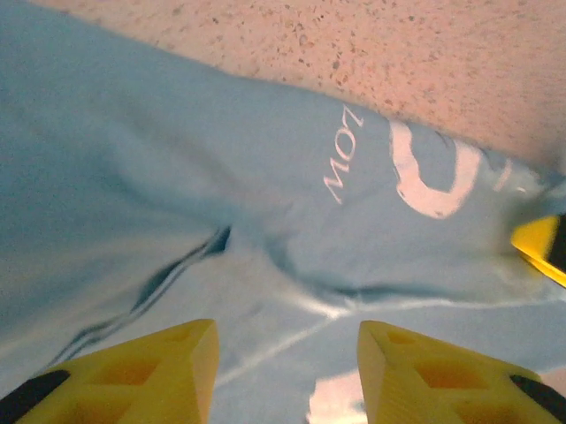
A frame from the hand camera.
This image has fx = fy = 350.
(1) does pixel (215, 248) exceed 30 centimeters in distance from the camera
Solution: No
